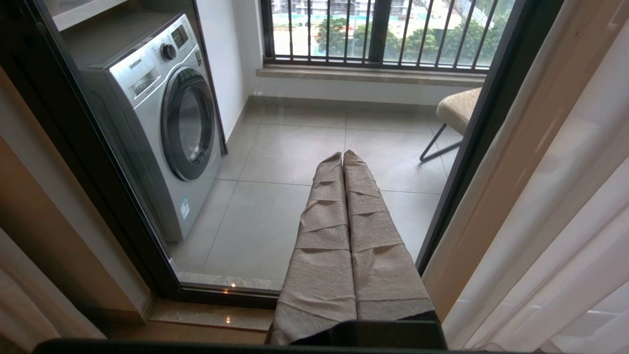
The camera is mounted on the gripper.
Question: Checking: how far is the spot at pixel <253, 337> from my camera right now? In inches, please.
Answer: around 40.6 inches

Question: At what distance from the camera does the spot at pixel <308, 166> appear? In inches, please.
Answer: around 62.8 inches

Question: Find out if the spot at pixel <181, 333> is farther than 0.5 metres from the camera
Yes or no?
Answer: yes

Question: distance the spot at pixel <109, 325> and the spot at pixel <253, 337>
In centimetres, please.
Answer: around 49.2 centimetres

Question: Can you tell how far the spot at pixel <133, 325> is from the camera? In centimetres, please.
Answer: around 105.6 centimetres

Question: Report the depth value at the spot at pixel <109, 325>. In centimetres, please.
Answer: around 105.5 centimetres

